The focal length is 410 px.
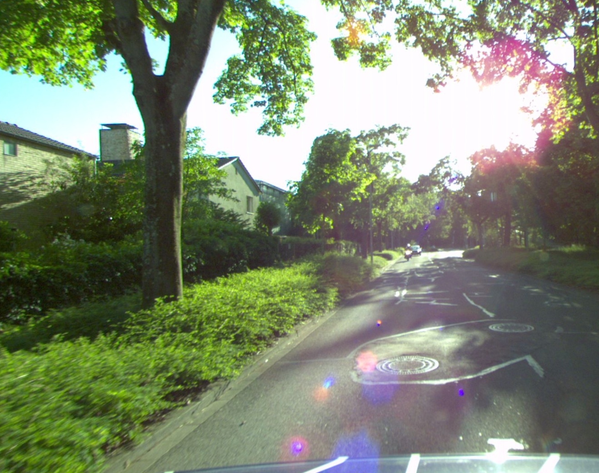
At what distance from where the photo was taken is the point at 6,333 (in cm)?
935

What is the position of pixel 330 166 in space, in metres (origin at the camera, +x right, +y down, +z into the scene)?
(1.52, -2.97, 17.88)

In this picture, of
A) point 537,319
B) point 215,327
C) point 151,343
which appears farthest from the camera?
point 537,319

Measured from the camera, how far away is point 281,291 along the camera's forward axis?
939 centimetres

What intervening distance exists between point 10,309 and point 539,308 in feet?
38.0

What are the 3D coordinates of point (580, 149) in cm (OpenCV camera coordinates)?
(1869, -600, 2383)

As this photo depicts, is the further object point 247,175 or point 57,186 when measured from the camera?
point 247,175

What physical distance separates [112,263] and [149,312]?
228 inches

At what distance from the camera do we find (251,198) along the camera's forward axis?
36056mm

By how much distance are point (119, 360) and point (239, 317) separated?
62.7 inches

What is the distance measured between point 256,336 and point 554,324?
6.19 m

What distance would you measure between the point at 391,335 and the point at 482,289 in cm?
918

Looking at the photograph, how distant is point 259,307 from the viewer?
7.78 meters

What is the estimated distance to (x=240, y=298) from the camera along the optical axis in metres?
8.16

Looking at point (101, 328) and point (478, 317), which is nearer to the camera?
point (101, 328)

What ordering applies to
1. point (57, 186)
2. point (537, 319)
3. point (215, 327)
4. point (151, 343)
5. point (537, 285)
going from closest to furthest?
point (151, 343), point (215, 327), point (537, 319), point (537, 285), point (57, 186)

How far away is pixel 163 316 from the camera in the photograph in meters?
6.60

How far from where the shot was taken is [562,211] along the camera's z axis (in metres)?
25.6

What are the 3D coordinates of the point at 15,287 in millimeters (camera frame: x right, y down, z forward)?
(-5022, 982, 9541)

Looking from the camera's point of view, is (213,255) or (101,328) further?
(213,255)

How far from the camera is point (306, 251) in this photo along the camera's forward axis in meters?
29.6

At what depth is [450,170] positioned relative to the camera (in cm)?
4399

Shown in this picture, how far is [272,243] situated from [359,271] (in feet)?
21.2
